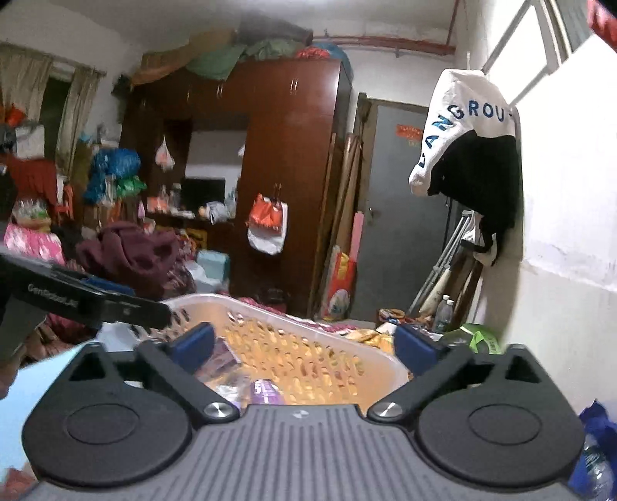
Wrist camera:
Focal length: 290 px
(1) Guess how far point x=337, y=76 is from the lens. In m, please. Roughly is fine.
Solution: 2.1
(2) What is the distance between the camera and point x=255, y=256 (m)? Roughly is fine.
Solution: 2.5
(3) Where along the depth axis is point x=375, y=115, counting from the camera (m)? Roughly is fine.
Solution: 2.4
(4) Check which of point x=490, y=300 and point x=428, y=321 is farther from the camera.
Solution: point x=428, y=321
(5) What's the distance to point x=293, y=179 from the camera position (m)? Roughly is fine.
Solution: 2.3
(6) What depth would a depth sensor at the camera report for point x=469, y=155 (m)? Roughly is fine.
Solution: 0.9
